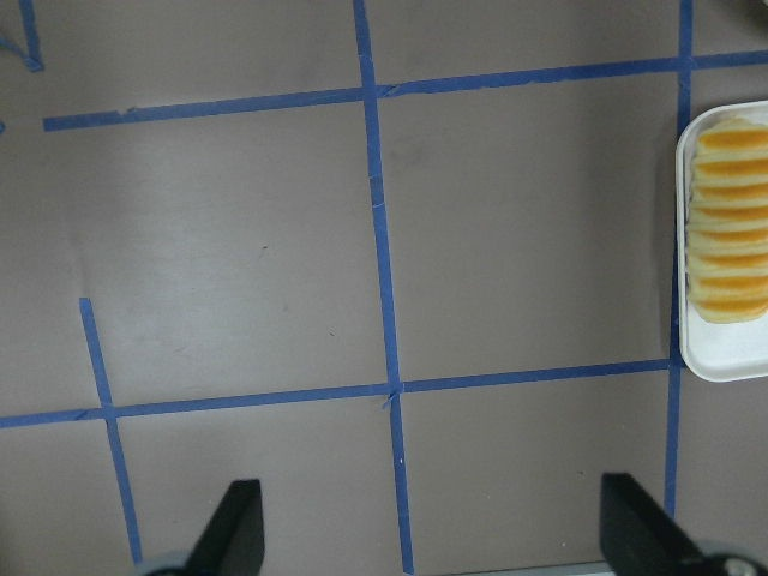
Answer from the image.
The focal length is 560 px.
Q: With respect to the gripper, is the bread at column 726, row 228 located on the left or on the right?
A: Right
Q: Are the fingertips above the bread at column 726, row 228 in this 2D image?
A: No
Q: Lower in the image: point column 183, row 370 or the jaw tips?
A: The jaw tips
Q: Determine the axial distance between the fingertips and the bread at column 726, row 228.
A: 255 mm
